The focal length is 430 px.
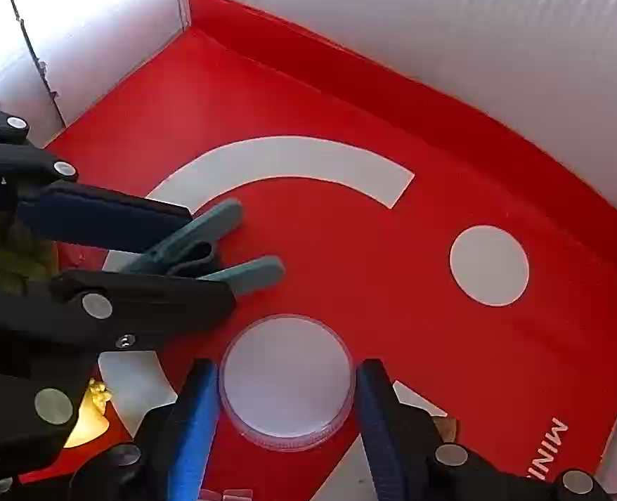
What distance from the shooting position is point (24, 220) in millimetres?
100

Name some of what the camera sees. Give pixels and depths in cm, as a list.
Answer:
- round container [287, 380]: 11.4 cm
- clothespin [209, 251]: 13.2 cm

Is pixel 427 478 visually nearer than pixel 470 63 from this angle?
Yes

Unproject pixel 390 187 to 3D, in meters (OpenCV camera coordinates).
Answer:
(0.031, -0.024, 0.162)

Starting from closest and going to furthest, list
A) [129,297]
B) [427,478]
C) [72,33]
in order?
[427,478] → [129,297] → [72,33]

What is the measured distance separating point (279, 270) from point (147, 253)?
4.1cm

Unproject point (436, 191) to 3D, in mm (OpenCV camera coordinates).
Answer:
(49, -23, 162)

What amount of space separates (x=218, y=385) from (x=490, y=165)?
0.127 m

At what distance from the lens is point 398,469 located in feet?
0.241

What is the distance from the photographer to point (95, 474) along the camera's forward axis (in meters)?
0.064

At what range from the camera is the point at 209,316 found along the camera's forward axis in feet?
0.381

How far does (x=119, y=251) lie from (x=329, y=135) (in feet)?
0.302

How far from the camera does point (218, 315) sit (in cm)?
12.0

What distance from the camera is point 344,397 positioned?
4.38 inches

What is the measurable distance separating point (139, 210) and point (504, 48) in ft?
0.419

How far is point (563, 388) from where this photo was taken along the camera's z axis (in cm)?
12.9

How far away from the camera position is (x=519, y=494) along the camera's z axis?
0.065 m

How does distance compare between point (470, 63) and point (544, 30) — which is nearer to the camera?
point (544, 30)
